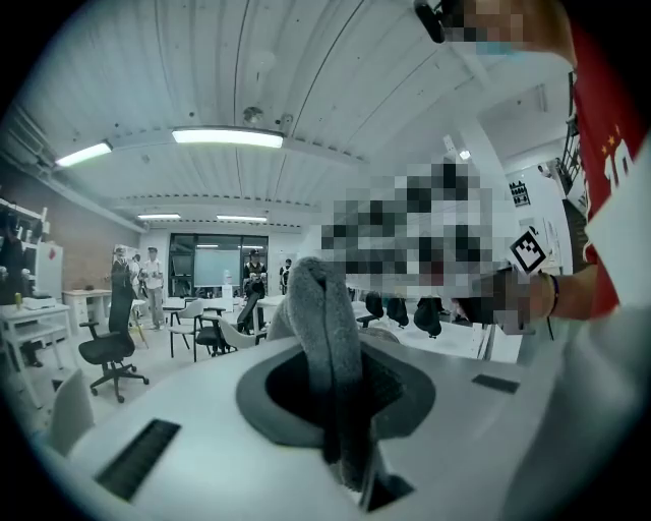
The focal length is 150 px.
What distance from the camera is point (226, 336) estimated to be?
3.742ft

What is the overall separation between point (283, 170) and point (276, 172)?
14.3 centimetres

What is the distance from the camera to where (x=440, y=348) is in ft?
2.67

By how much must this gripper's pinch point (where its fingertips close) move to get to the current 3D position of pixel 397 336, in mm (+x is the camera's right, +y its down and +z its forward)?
(552, 582, 995)

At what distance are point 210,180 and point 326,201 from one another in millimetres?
2522

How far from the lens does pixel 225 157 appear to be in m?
1.80

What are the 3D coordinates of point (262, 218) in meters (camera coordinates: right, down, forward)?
(-1.614, -0.993, 3.543)

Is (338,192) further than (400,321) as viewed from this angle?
Yes

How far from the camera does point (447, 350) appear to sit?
0.77 m

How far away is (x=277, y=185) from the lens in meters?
2.79

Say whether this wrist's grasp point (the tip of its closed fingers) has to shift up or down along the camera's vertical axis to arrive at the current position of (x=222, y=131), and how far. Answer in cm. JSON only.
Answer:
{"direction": "up", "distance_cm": 128.1}

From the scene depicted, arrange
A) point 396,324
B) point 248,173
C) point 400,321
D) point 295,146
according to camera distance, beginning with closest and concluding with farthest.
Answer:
point 400,321 < point 396,324 < point 295,146 < point 248,173

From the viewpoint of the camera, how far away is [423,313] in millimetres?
841

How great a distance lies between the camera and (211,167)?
1.93m

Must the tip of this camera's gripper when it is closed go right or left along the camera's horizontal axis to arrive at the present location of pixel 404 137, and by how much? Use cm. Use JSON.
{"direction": "right", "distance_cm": 98.3}

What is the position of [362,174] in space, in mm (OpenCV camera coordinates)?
(589, -1444, 2403)

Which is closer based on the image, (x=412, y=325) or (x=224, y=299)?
(x=412, y=325)

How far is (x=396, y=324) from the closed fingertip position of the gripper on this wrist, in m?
1.31

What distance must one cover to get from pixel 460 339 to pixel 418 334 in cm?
33.5

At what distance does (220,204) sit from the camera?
2901mm

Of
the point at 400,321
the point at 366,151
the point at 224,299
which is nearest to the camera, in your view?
the point at 400,321

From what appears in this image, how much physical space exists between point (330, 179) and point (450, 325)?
9.273ft

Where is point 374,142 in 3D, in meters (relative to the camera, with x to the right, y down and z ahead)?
(0.650, -1.619, 1.795)

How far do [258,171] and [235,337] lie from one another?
2.50m

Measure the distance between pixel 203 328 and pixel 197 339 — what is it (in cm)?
31.4

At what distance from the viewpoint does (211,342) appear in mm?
1300

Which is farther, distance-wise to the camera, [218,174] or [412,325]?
[218,174]
